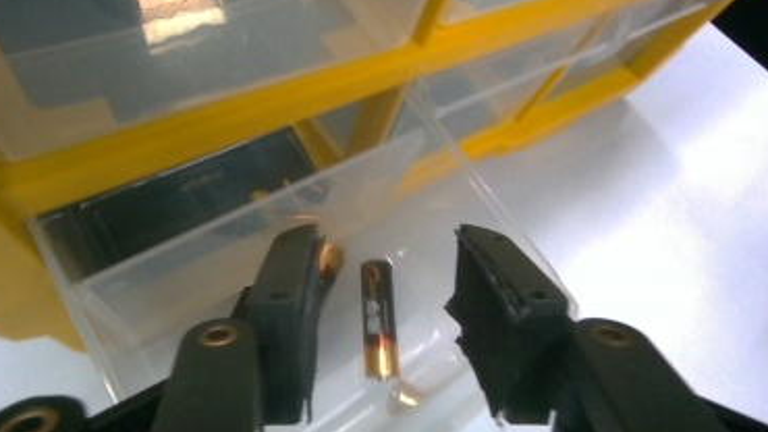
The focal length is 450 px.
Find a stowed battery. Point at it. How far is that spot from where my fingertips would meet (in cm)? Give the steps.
Where the fingertips would meet: at (382, 264), depth ≈ 11.4 cm
Stowed battery: at (378, 318), depth ≈ 18.7 cm
Ahead = object depth - fingertip depth = 18.7 - 11.4 = 7.3 cm
Right of the fingertips ≈ 0.5 cm
Down from the fingertips ≈ 2.7 cm
Total distance = sqrt(ahead^2 + right^2 + down^2) = sqrt(7.3^2 + 0.5^2 + 2.7^2) = 7.8 cm
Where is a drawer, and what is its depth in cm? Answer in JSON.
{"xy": [165, 266], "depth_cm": 12.9}
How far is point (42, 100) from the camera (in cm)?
8.8
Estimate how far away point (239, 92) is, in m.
0.117
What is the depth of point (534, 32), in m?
0.167
